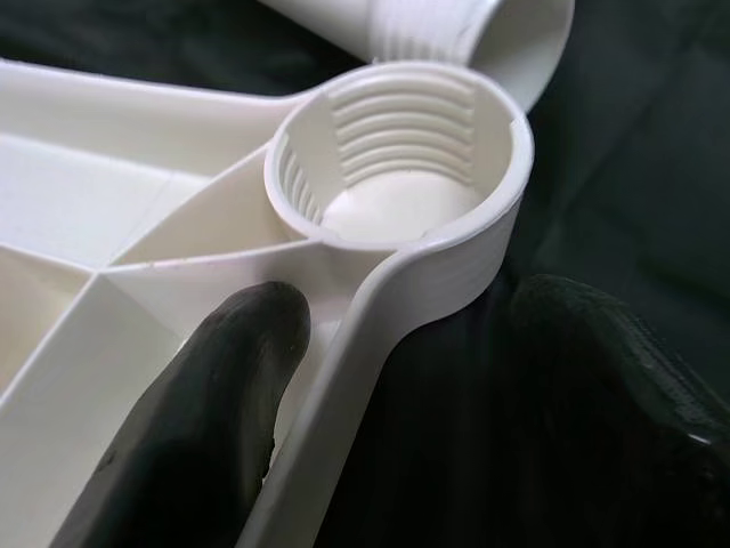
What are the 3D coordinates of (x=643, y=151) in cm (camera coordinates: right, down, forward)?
(7.7, -3.5, 13.1)

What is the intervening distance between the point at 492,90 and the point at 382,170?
39mm

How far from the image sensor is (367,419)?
0.106 meters

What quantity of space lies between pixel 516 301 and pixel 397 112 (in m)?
0.061

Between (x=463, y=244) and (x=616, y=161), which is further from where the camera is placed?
(x=616, y=161)

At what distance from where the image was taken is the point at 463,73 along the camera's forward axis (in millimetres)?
108

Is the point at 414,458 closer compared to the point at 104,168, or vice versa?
the point at 414,458

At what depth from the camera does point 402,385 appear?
11.0 cm

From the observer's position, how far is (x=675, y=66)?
14.6 cm

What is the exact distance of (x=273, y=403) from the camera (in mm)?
75

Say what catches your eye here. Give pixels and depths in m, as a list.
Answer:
- corner socket (399, 170): 0.134 m

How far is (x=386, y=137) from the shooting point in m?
0.126

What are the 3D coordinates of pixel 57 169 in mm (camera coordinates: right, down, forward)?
(-112, -37, 162)

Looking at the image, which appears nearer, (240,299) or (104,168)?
(240,299)

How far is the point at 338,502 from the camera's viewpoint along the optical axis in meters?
0.096

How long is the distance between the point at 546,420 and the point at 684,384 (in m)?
0.024

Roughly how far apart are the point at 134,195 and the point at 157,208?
1.3 cm

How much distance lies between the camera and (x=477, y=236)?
83 millimetres
